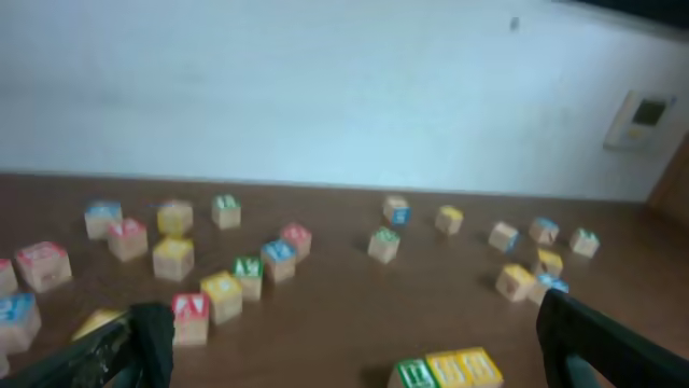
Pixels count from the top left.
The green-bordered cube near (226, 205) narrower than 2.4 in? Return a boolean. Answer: True
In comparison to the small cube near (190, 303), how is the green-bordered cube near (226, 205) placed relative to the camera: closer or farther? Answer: farther
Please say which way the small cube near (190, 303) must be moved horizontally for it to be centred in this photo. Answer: right
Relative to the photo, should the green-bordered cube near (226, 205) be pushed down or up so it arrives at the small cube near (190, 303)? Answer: down
